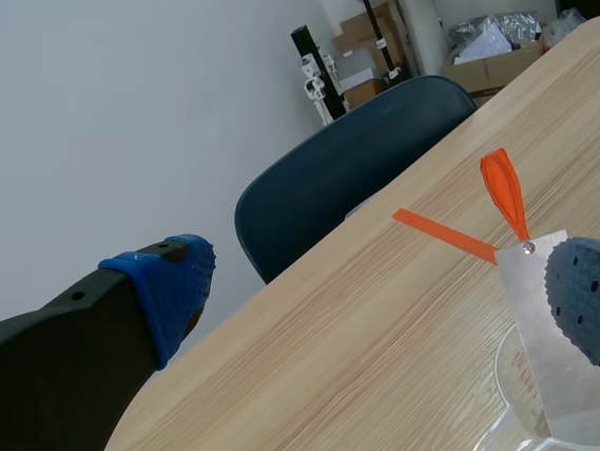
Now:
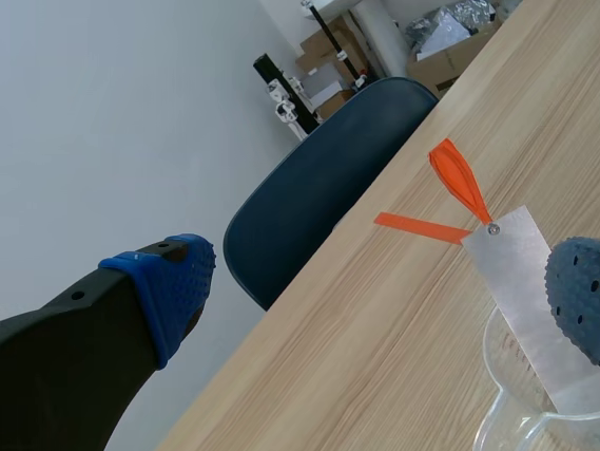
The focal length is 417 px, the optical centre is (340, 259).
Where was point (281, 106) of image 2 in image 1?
[310, 82]
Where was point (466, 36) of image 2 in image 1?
[508, 50]
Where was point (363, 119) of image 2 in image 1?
[398, 112]
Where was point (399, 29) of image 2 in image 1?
[442, 28]
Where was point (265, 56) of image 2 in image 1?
[304, 28]
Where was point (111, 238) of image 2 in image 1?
[119, 180]
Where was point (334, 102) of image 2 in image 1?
[364, 89]
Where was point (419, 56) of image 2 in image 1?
[456, 60]
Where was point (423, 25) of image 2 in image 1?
[467, 30]
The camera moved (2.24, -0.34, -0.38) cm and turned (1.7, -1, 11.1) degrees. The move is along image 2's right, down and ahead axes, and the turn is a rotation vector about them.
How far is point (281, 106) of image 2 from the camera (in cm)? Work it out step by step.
Match in image 1: (310, 82)
Lens distortion: small
Without the rotation = (310, 82) rotated by (-1.7, 1, -11.1) degrees = (286, 105)
Parallax in x = 286 - 281 = 5 px, too small to triangulate
Depth by eye ~ 186.6 cm
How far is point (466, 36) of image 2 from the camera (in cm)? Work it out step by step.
Match in image 1: (508, 50)
Lens distortion: small
Without the rotation = (508, 50) rotated by (-1.7, 1, -11.1) degrees = (472, 35)
Parallax in x = 472 - 466 = 6 px, too small to triangulate
Depth by eye ~ 212.7 cm
